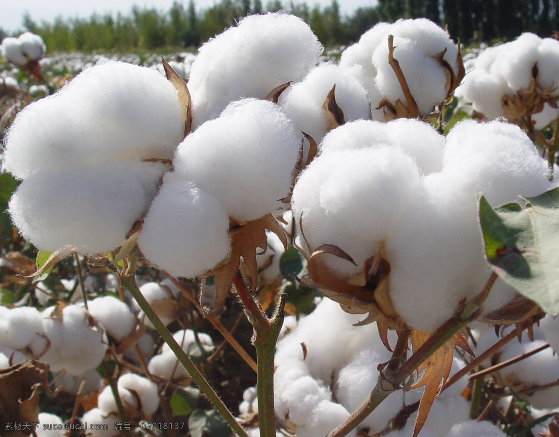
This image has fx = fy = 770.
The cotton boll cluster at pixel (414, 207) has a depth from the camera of 8.4 inches.
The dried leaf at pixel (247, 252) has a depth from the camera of 9.4 inches.
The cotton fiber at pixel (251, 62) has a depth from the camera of 10.2 inches.
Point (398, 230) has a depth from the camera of 8.4 inches.
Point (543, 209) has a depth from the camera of 7.7 inches.
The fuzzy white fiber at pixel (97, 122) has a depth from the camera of 9.2 inches.
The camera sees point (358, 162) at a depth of 8.5 inches.
